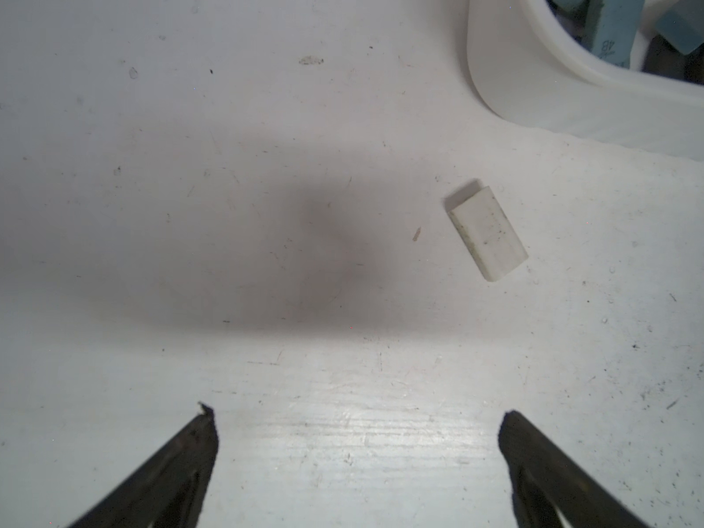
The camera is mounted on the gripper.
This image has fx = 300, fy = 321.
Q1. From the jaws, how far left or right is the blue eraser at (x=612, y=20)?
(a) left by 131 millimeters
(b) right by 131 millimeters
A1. (b)

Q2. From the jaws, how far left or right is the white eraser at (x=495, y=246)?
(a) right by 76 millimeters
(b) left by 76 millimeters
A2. (a)

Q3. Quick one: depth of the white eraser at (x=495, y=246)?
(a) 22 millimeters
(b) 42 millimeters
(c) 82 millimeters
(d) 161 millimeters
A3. (d)

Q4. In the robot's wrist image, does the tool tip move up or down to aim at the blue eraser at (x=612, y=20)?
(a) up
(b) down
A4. (a)

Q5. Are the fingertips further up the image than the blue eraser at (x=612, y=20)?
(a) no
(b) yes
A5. (a)

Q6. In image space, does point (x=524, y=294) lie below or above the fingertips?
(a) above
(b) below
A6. (a)

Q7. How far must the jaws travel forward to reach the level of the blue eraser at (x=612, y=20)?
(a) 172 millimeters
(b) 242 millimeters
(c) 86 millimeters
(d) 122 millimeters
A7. (d)

